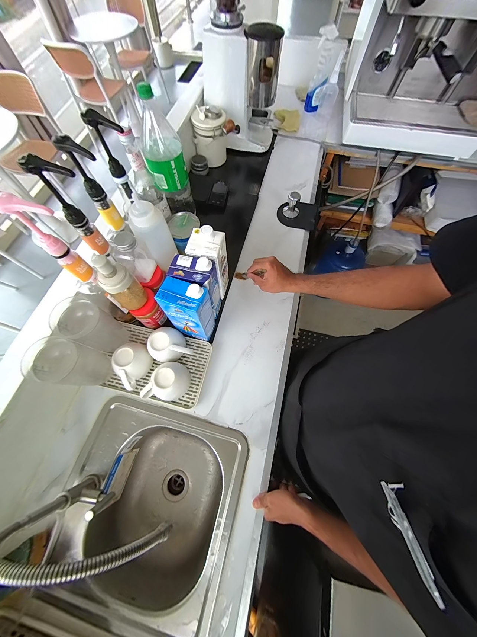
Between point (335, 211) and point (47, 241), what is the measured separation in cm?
133.3

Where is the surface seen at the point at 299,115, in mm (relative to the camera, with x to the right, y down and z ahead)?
(284, -936, 985)

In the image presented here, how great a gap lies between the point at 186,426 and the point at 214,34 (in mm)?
1085

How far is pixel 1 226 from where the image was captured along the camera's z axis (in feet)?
4.83

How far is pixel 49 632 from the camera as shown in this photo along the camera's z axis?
0.37 m

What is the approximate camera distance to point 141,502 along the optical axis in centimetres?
55.4

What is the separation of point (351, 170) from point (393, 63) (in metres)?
0.47

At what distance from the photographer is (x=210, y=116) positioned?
2.393ft

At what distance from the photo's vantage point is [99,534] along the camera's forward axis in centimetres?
47.7

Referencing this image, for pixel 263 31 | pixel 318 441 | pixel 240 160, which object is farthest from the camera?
pixel 240 160

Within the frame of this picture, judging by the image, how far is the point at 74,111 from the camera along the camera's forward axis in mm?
1776

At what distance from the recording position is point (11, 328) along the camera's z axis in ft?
4.04

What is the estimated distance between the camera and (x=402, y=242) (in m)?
1.27

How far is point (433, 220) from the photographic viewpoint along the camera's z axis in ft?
3.74

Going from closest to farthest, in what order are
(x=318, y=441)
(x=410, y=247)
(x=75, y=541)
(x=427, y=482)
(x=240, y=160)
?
(x=427, y=482) → (x=318, y=441) → (x=75, y=541) → (x=240, y=160) → (x=410, y=247)

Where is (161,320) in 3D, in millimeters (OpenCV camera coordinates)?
(-210, 5, 579)

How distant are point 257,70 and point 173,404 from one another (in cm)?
105.7

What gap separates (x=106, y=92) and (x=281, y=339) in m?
2.34

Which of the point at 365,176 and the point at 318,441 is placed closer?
the point at 318,441

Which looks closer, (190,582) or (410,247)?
(190,582)

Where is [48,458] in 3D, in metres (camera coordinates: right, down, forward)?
(-0.443, 0.325, 0.495)

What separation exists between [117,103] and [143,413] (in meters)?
2.58
